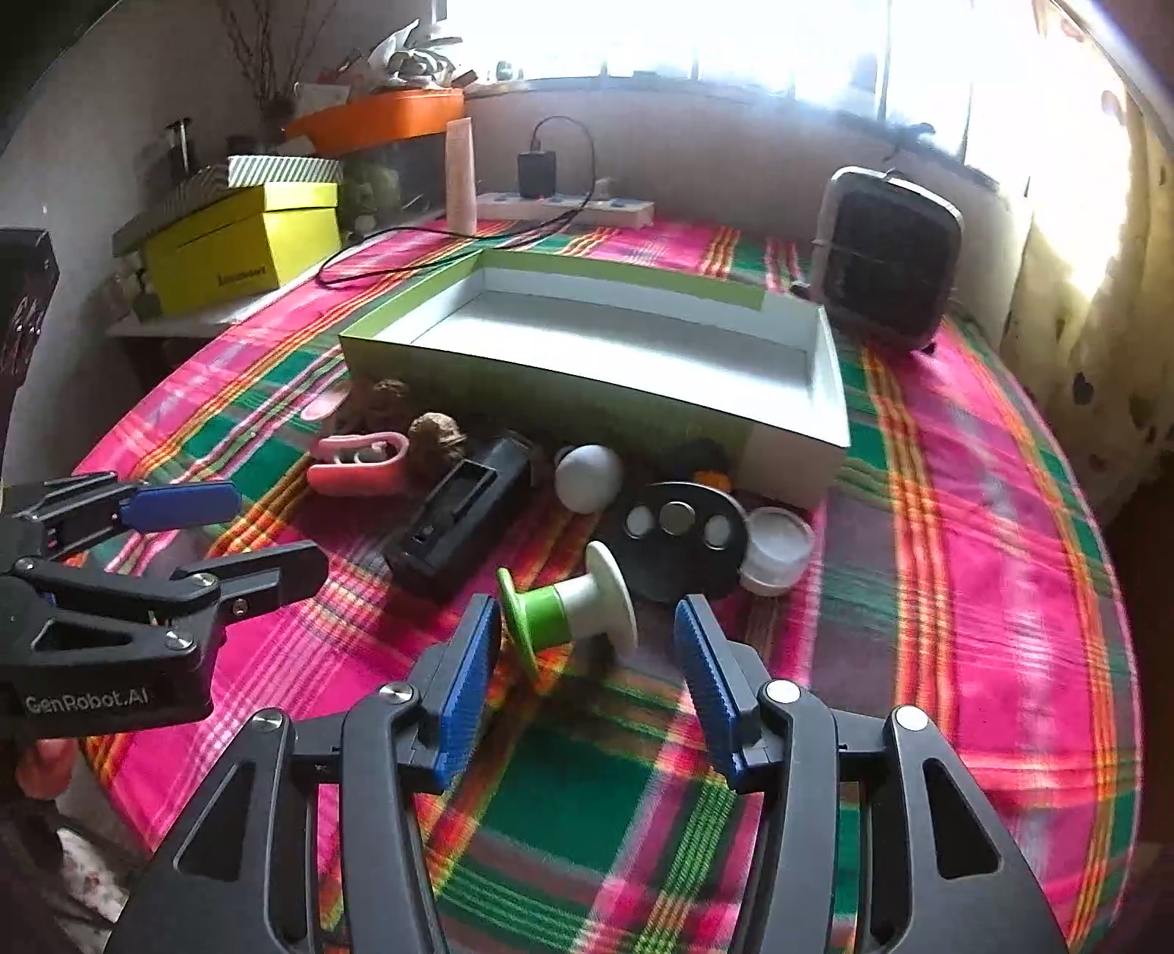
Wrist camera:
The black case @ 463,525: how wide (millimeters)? 28 mm
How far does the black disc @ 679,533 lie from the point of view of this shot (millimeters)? 134 mm
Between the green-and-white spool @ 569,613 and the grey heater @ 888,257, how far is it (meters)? 0.332 m
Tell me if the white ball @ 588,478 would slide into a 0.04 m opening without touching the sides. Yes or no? yes
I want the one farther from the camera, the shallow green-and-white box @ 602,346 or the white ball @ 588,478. the shallow green-and-white box
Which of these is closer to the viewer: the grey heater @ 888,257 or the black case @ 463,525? the black case
